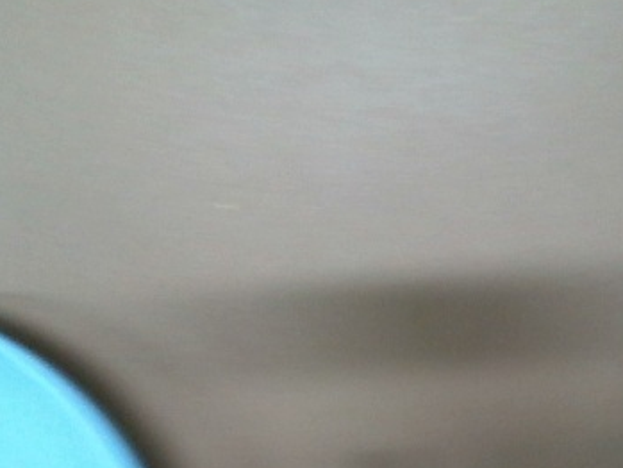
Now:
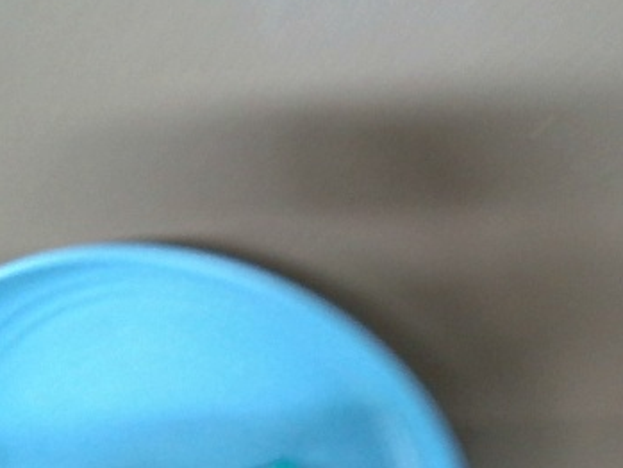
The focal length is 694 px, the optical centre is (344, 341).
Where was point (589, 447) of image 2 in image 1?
out of view
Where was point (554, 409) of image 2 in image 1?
out of view
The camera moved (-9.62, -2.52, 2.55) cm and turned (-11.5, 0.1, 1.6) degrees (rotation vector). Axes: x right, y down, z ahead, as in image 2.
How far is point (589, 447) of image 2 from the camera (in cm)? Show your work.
Match in image 1: out of view, so can't triangulate
Depth by eye ~ 22.2 cm
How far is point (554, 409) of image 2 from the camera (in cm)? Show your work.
Match in image 1: out of view, so can't triangulate
Depth by eye ~ 21.7 cm
